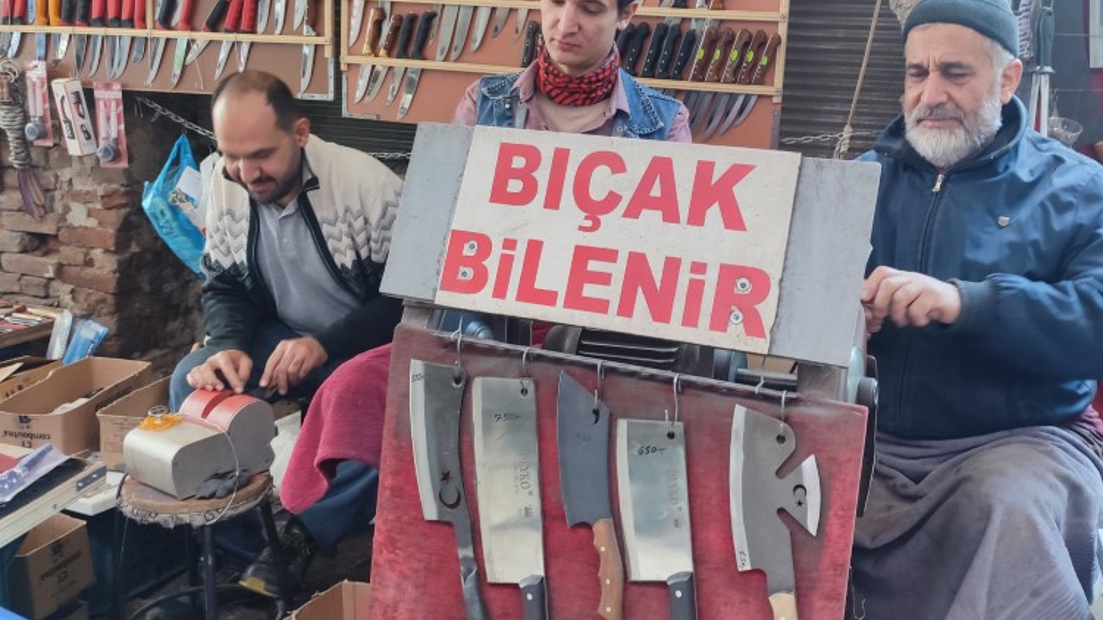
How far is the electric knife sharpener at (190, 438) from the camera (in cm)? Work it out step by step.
Edge pixels: (122, 446), (273, 446)
True span ≈ 29.1 cm
Span in pixels = 273 - 122 = 151 px
Focal length ≈ 1090 px
Depth = focal length × true span / span in pixels = 1090 × 29.1 / 151 = 210.1 cm
